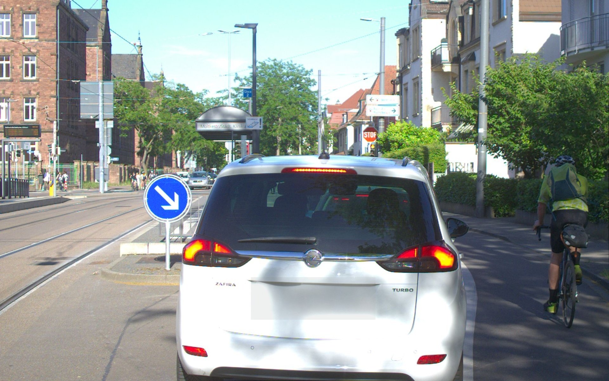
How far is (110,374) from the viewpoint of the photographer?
8.10 meters

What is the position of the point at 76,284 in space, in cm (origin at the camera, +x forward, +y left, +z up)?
(1466, 305, -131)

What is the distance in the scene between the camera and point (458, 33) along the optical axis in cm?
6652

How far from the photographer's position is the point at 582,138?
1107 inches

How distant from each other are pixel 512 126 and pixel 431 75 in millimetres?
33011

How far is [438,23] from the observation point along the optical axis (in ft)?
219

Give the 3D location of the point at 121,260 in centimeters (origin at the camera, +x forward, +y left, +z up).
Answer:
(1825, 305, -123)

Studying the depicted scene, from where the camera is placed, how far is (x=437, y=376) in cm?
617

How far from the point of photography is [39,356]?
894cm

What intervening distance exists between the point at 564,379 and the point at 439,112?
5909 cm

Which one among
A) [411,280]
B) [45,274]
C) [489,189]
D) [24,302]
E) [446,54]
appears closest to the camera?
[411,280]

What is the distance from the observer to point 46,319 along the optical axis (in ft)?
36.8

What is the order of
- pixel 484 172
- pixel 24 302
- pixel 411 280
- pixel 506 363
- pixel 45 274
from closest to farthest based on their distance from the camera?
pixel 411 280
pixel 506 363
pixel 24 302
pixel 45 274
pixel 484 172

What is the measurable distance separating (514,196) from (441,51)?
111 ft

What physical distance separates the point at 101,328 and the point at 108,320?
0.60m

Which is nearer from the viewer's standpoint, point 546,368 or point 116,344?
point 546,368

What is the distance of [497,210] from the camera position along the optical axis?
3459cm

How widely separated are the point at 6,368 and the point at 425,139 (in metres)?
49.3

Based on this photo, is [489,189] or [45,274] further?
[489,189]

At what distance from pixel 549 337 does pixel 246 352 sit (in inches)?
211

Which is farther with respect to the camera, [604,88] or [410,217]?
[604,88]

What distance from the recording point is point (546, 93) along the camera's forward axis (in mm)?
30875

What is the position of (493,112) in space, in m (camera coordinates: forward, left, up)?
(34.54, -6.05, 2.34)
